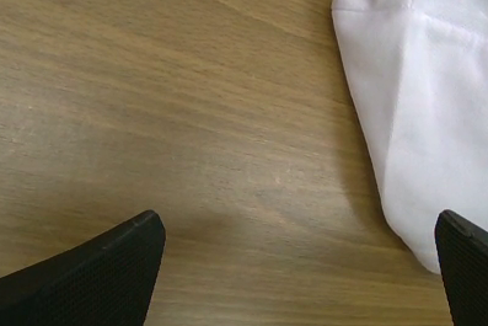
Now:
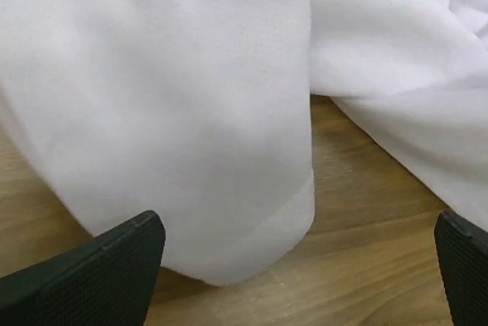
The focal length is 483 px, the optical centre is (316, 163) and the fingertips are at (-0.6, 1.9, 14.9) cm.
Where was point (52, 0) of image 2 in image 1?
[436, 57]
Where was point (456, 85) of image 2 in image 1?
out of view
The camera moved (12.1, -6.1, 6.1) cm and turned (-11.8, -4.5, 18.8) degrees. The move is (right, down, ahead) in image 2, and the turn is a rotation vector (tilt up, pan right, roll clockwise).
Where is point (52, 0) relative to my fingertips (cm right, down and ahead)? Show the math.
Same point in image 1: (436, 57)
Lens distortion: small
Without the rotation = (436, 57) rotated by (11.8, 4.5, -18.8) degrees = (426, -100)
Parallax in x = 426 - 52 = 374 px
Pixels from centre = 426 - 316 = 110 px
Depth = (focal length × move right - pixels from centre × move ahead) / parallax = (483 × 12.1 - 110 × 6.1) / 374 = (5844.3 - 671) / 374 = 5173.3 / 374 = 13.8 cm
Right of the camera ≈ -7.7 cm
Down from the camera ≈ -4.7 cm
Offset = (right, down, depth) - fingertips = (-7.7, -4.7, 13.8) - (-0.6, 1.9, 14.9) = (-7.1, -6.6, -1.1) cm
Between the fingers? no
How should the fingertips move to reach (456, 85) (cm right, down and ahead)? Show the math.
Same point in image 1: out of view, so can't triangulate
Depth by eye ≈ 19.4 cm
Right of the camera = (x - centre x) × depth / focal length = (456 - 316) × 19.4 / 483 = 5.6 cm
Down from the camera = (y - centre y) × depth / focal length = (85 - 163) × 19.4 / 483 = -3.1 cm
Offset = (right, down, depth) - fingertips = (5.6, -3.1, 19.4) - (-0.6, 1.9, 14.9) = (6.2, -5.0, 4.5) cm
Between the fingers? no
